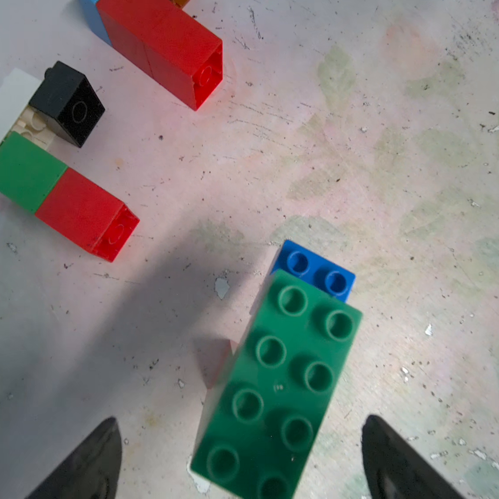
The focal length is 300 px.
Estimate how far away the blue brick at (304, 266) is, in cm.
10.4
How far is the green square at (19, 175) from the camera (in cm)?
15.5
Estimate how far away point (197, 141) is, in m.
0.20
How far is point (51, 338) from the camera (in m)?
0.18
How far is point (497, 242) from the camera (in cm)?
20.3
